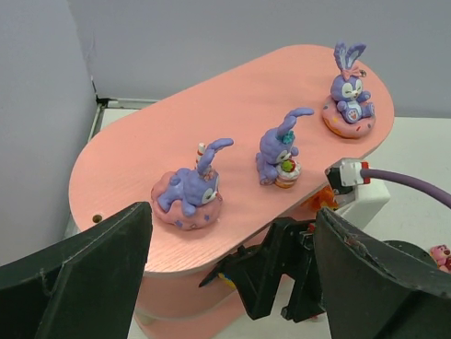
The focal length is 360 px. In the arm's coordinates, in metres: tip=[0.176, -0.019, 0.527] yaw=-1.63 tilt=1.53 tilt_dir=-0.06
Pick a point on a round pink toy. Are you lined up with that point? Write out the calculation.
Round pink toy: at (187, 200)
Spot straight below the gripper: (219, 321)
Offset right in the picture: about -0.032 m
Offset up in the picture: about 0.081 m
Picture right, in the arm's axes = (cos(yaw), sin(yaw)) = (cos(-1.63), sin(-1.63)) = (-0.059, -0.998)
Picture up, in the arm's axes = (-sin(yaw), cos(yaw)) = (0.998, -0.059)
Move = offset right * picture right + offset up * picture up = -0.032 * (-0.059, -0.998) + 0.081 * (0.998, -0.059) = (0.083, 0.027) m
Target = tip + move = (0.176, -0.019) + (0.083, 0.027) = (0.259, 0.008) m
Distance to move = sqrt(0.083^2 + 0.027^2) = 0.087 m
Lined up (within 0.02 m)? 0.087 >= 0.02, so no
